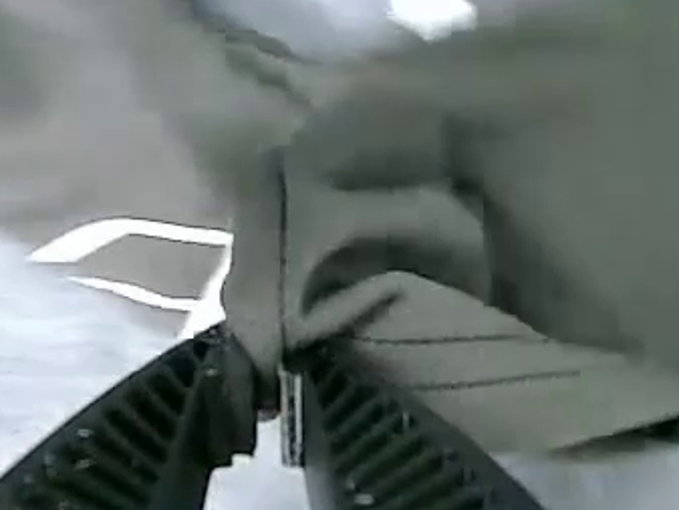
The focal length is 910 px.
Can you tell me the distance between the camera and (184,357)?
10.3cm

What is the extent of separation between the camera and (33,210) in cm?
20.6

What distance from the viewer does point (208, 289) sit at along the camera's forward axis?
0.699ft

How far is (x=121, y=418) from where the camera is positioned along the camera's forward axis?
0.090 meters

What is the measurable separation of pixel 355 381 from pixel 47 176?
129 millimetres

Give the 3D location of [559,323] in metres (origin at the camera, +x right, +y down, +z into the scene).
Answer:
(0.046, 0.014, 0.199)

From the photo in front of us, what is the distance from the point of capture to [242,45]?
0.223 metres

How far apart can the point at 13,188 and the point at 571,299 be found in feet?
0.412

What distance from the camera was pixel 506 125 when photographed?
19.7 cm

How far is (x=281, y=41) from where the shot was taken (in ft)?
0.776

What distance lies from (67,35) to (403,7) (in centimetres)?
9.8

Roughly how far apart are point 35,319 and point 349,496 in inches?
7.46

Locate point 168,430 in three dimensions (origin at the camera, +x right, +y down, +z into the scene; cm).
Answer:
(-1.7, 1.7, 9.2)

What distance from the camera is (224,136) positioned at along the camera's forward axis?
0.203 m

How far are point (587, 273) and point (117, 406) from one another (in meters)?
0.131

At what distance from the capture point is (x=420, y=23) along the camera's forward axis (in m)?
0.241

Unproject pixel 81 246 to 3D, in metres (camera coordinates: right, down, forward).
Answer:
(-0.059, -0.002, 0.209)
